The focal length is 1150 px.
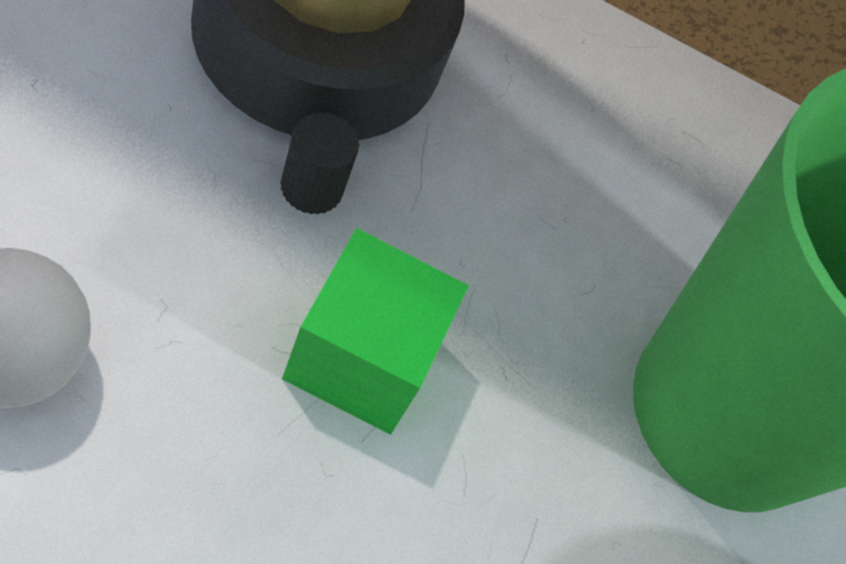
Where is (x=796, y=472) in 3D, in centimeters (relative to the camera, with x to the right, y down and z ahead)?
(9.5, 4.9, 29.3)

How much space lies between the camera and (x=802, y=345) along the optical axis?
0.251 m

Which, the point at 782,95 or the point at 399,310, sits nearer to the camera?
the point at 399,310

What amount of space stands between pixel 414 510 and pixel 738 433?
0.288ft

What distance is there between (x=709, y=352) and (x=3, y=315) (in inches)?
6.72

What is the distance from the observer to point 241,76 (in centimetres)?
34.0

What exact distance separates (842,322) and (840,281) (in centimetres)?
10.6

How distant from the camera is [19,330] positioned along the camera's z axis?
268 mm

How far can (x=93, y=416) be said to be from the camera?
0.302 m

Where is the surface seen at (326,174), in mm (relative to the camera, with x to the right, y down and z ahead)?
(-28, -31, 328)

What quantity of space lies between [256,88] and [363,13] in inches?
1.54

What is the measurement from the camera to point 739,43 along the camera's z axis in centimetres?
40.9

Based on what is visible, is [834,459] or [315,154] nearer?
[834,459]

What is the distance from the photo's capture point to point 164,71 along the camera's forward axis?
35.8 cm

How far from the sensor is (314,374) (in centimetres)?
30.9

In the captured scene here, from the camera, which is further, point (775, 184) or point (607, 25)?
point (607, 25)

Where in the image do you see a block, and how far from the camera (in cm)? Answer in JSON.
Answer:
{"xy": [374, 331], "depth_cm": 29.5}

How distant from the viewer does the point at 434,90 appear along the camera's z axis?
0.371 m
